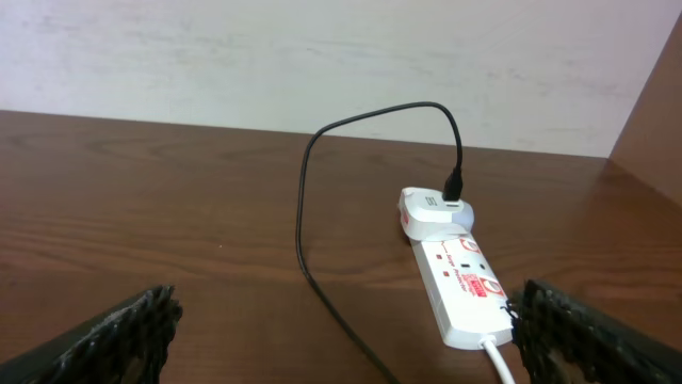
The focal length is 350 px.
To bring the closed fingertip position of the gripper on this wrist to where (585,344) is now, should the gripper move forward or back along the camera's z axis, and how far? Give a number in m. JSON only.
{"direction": "back", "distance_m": 0.029}

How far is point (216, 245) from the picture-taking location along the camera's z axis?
1.164 ft

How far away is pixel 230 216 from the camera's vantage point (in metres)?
0.399

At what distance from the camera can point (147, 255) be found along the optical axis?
1.105ft

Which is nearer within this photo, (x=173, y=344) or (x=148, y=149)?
(x=173, y=344)

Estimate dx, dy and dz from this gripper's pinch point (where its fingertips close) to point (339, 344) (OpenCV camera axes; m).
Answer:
(0.001, 0.083, 0.170)

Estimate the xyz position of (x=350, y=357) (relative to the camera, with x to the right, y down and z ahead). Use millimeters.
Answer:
(9, 124, 256)

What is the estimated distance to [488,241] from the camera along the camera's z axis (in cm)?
39.1

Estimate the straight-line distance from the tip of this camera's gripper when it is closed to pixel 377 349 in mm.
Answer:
192

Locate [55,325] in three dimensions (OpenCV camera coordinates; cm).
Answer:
(-21.8, 10.5, 26.5)

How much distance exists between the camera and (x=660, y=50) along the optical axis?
56.2 cm

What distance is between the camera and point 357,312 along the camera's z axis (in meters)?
0.292

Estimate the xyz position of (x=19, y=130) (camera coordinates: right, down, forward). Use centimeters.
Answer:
(-50.4, -9.5, 54.3)

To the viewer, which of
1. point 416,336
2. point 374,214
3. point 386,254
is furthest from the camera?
point 374,214

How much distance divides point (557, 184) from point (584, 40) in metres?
0.240

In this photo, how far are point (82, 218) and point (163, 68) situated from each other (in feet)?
0.914

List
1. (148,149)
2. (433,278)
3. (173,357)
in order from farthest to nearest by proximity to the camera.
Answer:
(148,149) → (433,278) → (173,357)

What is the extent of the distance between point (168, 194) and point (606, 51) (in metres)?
0.702

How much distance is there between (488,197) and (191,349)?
397 millimetres

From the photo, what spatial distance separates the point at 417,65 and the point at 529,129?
0.246 metres

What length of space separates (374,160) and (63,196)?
415 mm

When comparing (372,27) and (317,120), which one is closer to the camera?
(372,27)

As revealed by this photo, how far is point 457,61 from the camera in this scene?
0.558 m

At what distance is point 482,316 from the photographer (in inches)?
10.56

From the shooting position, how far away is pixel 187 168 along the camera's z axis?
490 millimetres

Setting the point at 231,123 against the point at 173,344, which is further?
the point at 231,123

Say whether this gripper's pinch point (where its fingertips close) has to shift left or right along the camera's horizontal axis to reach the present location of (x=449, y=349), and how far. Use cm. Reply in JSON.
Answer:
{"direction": "right", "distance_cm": 8.7}
